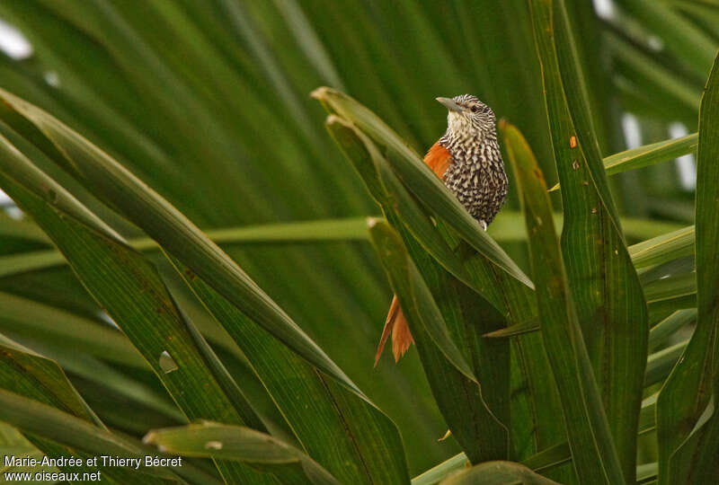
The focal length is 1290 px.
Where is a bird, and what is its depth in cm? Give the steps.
Location: (464, 180)
Endpoints: (396, 361), (485, 105)
Size in pixels = √((485 − 396)² + (361 − 105)²) = 271 px
True size ≈ 15.5 cm
Depth = focal length × true size ÷ size in pixels = 1290 × 15.5 ÷ 271 = 73.8 cm
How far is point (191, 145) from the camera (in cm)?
80.4
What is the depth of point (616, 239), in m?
0.492
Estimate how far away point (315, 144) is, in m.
0.814
